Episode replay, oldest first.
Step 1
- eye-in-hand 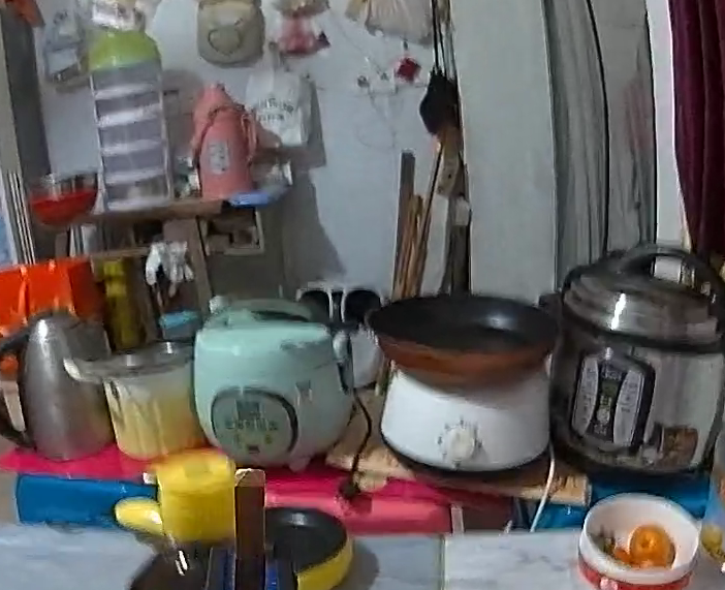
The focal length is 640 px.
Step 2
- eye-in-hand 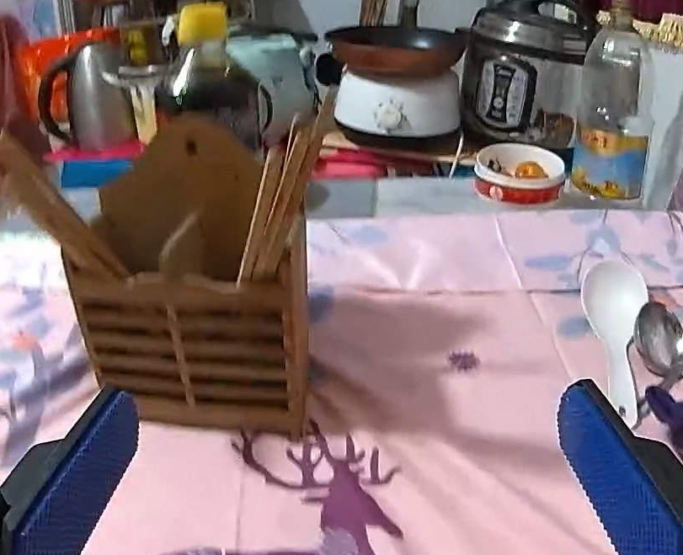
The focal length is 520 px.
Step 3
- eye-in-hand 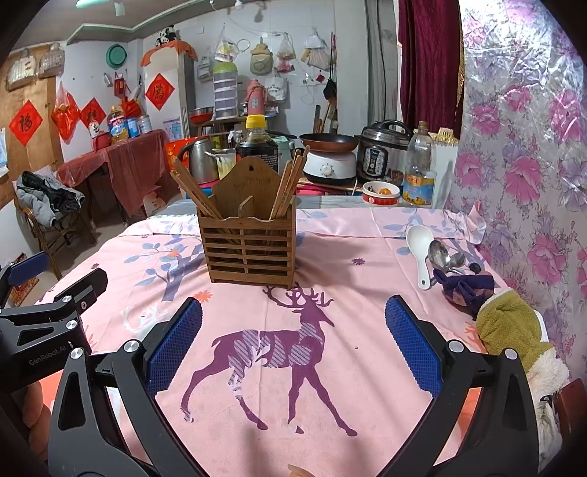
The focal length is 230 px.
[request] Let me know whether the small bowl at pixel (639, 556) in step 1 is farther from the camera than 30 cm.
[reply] Yes.
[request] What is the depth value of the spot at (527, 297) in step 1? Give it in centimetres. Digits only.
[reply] 219.1
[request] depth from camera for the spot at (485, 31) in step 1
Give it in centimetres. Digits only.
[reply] 196.9
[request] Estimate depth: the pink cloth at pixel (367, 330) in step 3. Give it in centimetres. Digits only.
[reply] 26.3
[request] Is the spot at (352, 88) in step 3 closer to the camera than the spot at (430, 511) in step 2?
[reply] No.
